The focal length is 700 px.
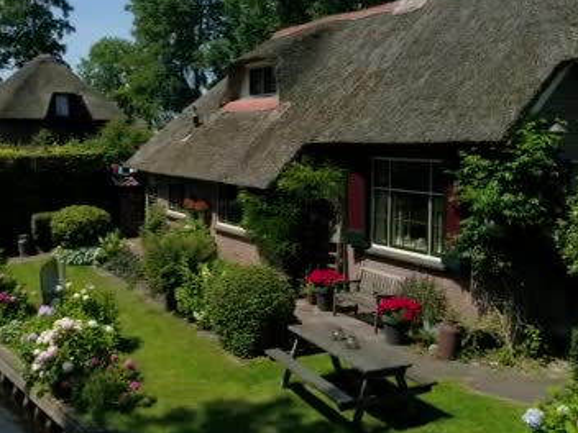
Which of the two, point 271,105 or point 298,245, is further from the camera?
point 271,105

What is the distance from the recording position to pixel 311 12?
124ft

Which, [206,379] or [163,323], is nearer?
[206,379]

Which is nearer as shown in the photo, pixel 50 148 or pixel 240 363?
pixel 240 363

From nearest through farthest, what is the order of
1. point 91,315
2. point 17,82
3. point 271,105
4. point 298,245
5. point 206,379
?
point 206,379 → point 91,315 → point 298,245 → point 271,105 → point 17,82

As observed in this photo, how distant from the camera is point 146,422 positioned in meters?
9.65

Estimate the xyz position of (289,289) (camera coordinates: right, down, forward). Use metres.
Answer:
(0.01, 1.28, 12.33)

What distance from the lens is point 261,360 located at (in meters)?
12.0

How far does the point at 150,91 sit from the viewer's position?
1970 inches

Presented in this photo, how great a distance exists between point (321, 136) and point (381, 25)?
5.31 m

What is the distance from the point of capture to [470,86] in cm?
1311

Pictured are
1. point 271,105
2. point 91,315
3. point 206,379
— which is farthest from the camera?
point 271,105

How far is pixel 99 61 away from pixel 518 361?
55.1m

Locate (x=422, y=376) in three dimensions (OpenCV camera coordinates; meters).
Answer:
(2.04, 2.45, 10.92)

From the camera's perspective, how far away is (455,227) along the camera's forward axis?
12.6m

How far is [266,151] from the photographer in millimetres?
16899

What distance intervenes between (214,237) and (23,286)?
544 centimetres

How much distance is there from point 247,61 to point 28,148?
32.1 ft

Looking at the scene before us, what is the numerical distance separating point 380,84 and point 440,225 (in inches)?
158

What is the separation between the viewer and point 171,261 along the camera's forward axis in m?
15.5

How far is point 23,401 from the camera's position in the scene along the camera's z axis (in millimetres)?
12179

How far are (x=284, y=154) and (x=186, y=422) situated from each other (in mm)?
7803

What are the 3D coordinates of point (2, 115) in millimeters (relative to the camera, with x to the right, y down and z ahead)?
(-15081, -5312, 35953)
